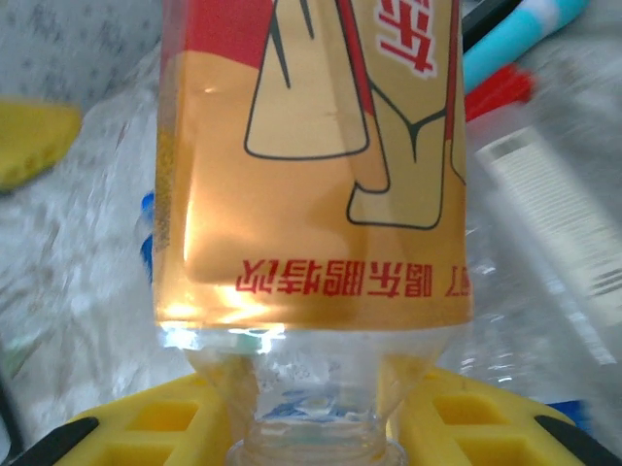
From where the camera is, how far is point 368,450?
63mm

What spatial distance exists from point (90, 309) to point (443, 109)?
1.319ft

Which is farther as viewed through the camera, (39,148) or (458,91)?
(39,148)

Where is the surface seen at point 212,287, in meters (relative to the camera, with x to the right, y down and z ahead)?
(-0.017, 0.009, 0.063)

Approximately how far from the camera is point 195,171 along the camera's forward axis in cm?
6.4

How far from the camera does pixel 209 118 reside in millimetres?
64

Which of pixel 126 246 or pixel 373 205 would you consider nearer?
pixel 373 205

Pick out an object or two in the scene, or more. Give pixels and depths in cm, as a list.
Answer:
- red-yellow bottle [311, 176]: 6.3 cm

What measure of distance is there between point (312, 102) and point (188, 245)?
32 mm

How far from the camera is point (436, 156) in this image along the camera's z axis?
7.1 cm

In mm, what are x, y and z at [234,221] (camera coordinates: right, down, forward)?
(-13, -2, 62)

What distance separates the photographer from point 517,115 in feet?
0.82

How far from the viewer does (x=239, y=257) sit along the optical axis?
6.2cm

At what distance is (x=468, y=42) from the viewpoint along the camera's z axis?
324 millimetres

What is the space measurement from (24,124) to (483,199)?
0.29 metres

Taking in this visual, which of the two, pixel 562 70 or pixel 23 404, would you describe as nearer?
pixel 562 70

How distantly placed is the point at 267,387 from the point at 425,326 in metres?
0.03

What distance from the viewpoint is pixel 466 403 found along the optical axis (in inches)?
2.78
